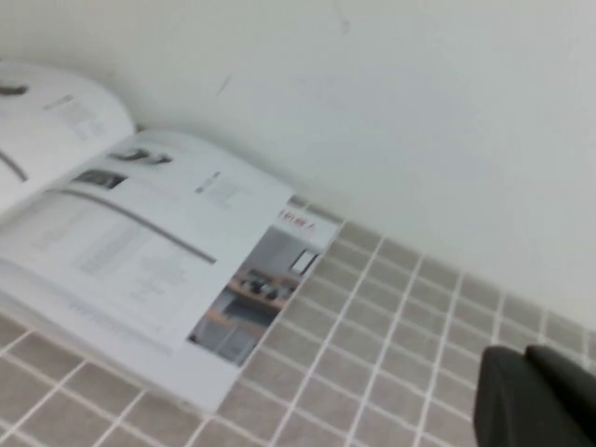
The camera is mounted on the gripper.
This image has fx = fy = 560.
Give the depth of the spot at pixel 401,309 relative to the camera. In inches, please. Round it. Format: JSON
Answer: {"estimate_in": 22}
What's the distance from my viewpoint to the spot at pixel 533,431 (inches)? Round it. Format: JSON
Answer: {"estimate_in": 3}
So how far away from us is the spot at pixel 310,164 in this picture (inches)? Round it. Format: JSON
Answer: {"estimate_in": 26}
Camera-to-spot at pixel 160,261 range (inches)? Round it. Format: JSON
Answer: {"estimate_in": 19}
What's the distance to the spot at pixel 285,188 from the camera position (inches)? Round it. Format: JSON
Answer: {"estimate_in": 26}
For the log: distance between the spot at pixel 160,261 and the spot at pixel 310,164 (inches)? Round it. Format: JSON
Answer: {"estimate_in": 9}
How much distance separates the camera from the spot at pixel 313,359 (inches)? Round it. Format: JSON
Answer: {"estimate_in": 19}
